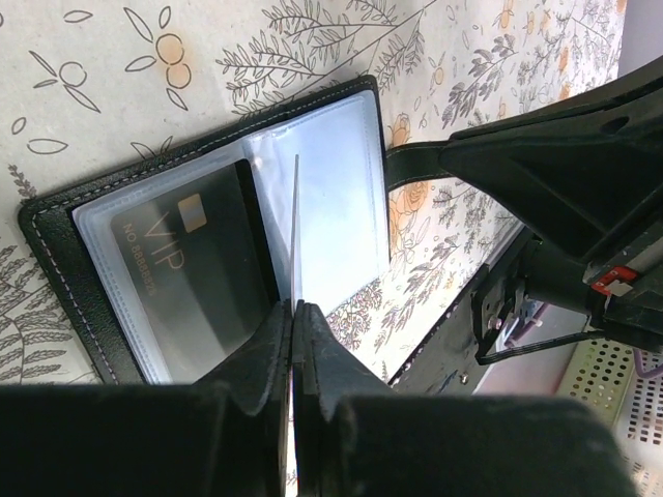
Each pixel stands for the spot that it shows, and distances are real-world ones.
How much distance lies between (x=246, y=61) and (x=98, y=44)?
52mm

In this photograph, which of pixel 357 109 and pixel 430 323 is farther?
pixel 430 323

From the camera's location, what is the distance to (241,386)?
75mm

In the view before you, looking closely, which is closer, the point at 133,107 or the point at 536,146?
the point at 133,107

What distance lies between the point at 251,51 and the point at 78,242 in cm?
9.0

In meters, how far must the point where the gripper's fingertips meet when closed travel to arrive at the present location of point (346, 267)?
0.076

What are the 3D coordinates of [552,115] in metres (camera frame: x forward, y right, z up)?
(0.186, 0.089, 0.054)

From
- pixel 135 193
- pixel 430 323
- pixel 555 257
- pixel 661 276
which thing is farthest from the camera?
pixel 555 257

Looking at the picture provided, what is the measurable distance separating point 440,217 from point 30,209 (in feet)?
0.791

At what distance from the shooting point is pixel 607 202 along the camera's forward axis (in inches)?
7.21

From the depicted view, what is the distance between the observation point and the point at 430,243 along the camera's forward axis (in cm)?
29.7

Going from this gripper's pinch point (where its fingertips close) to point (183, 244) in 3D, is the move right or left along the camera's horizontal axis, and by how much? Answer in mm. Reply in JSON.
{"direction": "left", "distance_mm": 38}

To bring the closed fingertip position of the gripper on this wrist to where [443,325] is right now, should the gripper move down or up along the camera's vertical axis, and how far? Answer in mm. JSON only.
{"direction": "down", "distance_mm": 38}

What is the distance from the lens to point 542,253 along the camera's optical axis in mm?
406

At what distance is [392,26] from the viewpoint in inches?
8.51

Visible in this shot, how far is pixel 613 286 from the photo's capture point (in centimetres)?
18.5

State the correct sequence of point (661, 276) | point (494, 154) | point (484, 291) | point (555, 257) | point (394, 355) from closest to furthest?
point (661, 276), point (494, 154), point (394, 355), point (484, 291), point (555, 257)

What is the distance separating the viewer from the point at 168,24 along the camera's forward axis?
0.133m

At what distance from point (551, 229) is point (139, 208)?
0.564 feet

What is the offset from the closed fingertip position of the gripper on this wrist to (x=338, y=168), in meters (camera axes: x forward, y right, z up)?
(0.049, 0.015, 0.056)

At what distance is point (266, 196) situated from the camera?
0.171m

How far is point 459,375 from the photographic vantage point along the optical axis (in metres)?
0.383

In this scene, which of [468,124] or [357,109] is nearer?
[357,109]

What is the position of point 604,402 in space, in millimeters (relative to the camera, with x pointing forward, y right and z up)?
(692, 411, -232)

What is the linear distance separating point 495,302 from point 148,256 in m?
0.325

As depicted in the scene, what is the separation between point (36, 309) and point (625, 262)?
0.204 m

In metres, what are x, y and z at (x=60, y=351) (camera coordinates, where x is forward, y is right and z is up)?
(0.130, -0.083, -0.032)
